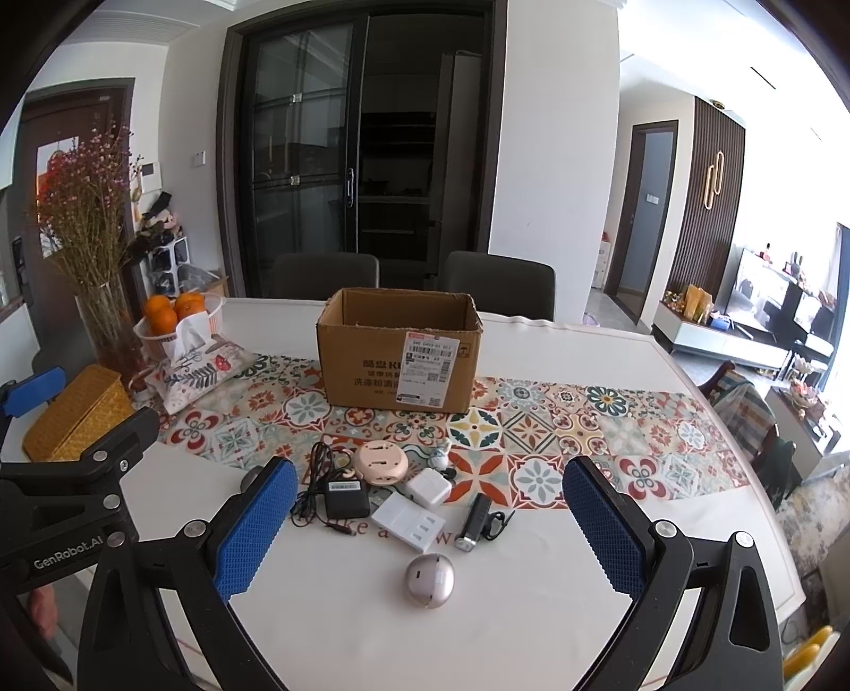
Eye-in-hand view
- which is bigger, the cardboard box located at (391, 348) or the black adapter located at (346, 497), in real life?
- The cardboard box
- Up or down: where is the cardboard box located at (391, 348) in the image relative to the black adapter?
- Up
